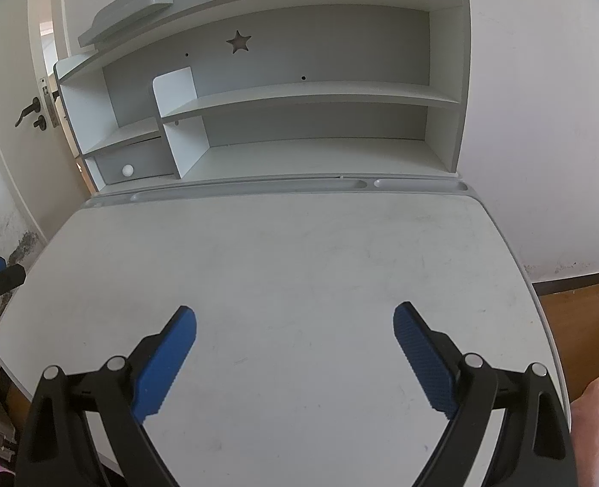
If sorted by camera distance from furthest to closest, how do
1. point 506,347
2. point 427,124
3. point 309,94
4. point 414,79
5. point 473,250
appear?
point 427,124
point 414,79
point 309,94
point 473,250
point 506,347

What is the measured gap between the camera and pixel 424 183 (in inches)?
14.22

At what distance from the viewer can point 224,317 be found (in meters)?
0.23

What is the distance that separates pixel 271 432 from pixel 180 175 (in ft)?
1.43

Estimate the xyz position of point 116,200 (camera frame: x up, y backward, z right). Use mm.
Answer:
(83, -426, -363)

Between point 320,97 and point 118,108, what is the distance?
20.26 inches

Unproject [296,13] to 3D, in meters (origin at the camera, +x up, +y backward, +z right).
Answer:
(0.413, -0.337, -0.004)

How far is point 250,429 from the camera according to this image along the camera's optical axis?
15.2 cm

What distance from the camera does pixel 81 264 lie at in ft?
0.97

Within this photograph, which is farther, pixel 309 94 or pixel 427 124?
pixel 427 124

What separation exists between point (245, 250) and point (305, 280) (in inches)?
3.19

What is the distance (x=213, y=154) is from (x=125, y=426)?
54.1 cm

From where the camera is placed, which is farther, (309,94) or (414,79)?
(414,79)

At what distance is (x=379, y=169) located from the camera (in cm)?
39.6

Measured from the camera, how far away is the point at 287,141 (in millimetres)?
514

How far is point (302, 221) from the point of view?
0.32 m

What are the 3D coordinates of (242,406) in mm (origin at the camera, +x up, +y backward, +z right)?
(-121, -165, -42)

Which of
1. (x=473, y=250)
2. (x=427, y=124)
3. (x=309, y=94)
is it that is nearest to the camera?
(x=473, y=250)

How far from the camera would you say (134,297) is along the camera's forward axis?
0.25m

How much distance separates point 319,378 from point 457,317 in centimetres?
13.2

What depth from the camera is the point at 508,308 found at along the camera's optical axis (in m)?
0.19

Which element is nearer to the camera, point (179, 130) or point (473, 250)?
point (473, 250)

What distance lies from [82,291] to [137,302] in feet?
0.37
